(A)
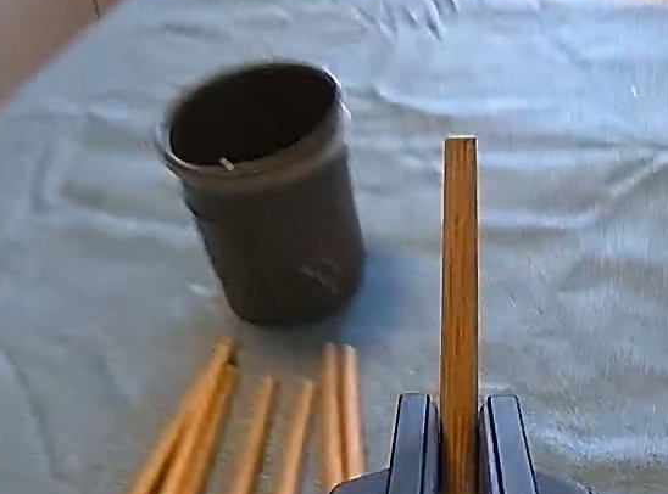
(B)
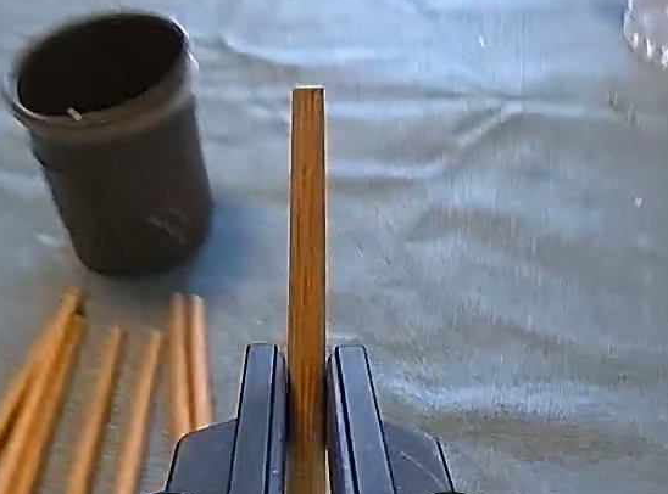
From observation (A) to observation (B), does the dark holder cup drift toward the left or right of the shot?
Left

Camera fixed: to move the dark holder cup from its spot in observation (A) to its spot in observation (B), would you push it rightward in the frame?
No

